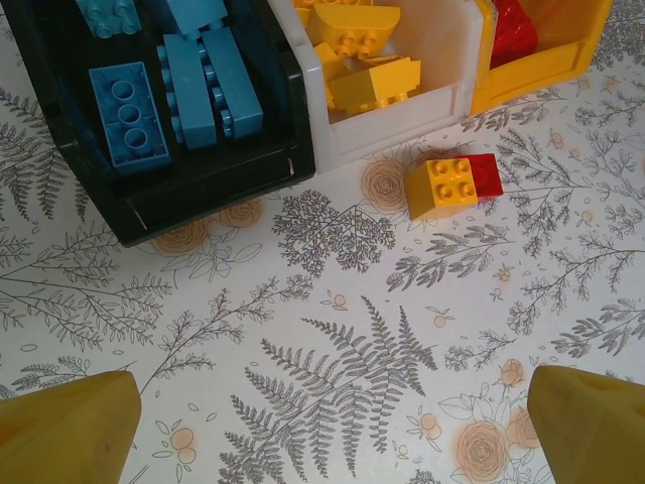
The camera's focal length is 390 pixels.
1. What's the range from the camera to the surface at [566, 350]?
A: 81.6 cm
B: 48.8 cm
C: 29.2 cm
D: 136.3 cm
C
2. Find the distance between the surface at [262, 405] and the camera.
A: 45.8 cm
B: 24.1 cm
B
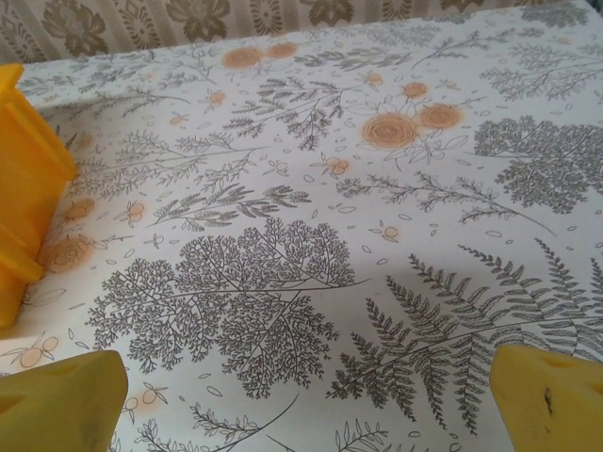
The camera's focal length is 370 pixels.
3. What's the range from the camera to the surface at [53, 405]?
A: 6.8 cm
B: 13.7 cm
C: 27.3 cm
A
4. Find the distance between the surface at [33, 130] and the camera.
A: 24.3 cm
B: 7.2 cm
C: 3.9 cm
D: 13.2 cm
A
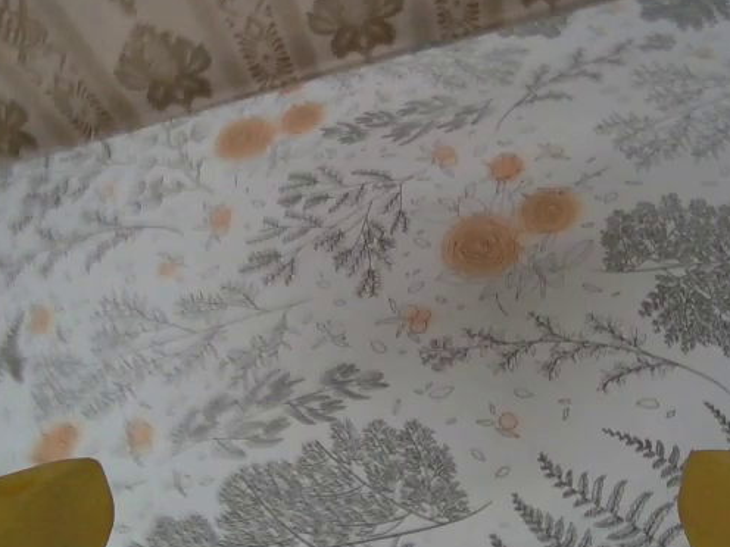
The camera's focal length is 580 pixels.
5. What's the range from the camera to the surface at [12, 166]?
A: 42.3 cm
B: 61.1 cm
A
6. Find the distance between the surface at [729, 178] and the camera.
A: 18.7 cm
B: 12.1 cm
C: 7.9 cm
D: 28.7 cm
D
